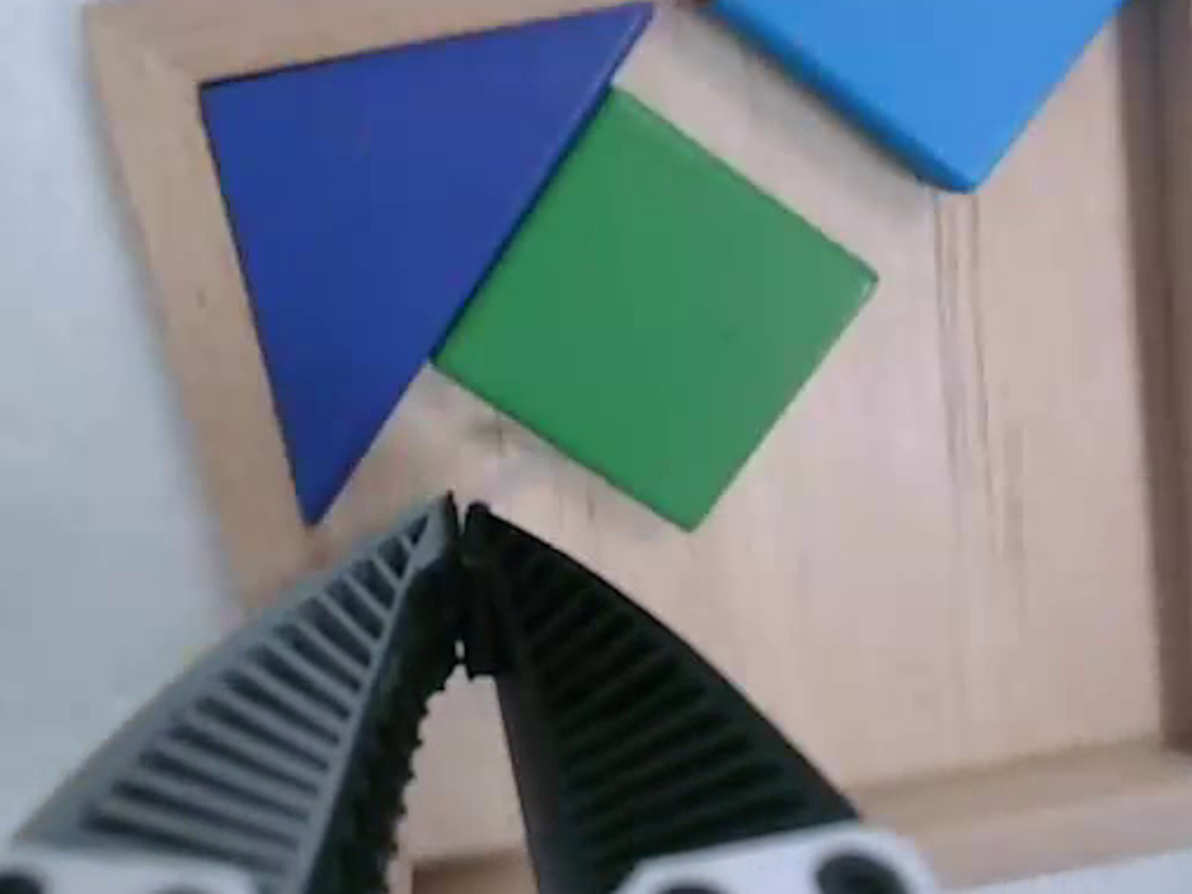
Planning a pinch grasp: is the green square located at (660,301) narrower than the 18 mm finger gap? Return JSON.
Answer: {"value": false}
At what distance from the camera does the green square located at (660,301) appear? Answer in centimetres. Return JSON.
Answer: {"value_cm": 11.6}
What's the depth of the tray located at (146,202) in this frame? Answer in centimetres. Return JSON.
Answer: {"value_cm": 11.2}
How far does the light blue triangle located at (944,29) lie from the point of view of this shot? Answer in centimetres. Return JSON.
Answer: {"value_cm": 10.9}
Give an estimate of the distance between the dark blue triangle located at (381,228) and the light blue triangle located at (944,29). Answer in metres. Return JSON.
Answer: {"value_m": 0.062}
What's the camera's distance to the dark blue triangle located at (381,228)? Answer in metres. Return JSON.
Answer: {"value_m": 0.113}
